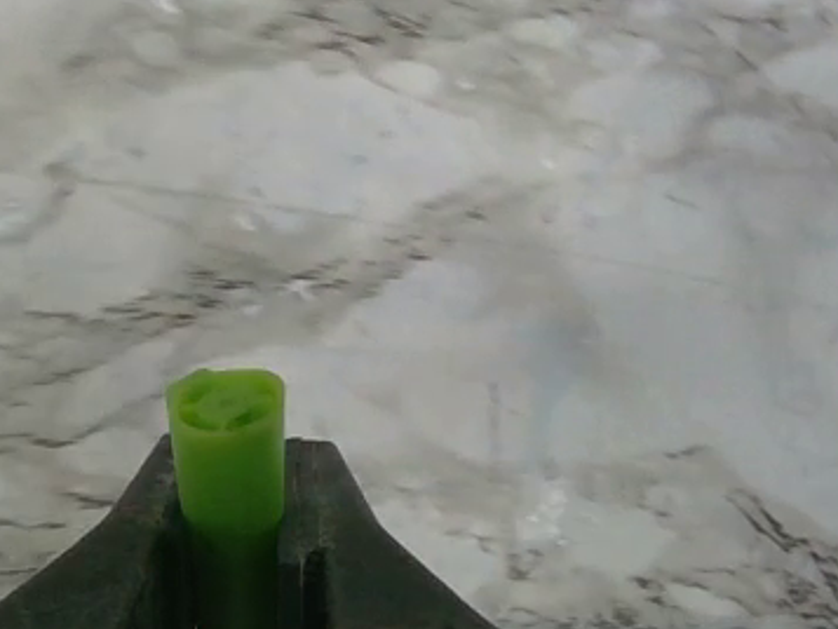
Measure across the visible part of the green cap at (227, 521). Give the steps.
Physical size: about 1.0 cm
Endpoints: (186, 521), (280, 521)
Size in the image = 280 - 186 = 94 px
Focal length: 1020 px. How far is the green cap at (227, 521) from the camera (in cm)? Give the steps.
Depth = focal length * physical size / size in the image = 1020 * 1.0 / 94 = 10.9 cm
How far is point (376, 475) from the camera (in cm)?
23.4
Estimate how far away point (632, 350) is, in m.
0.228
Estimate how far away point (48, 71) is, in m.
0.216
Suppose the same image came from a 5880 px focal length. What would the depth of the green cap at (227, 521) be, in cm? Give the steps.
Depth = focal length * physical size / size in the image = 5880 * 1.0 / 94 = 62.6 cm
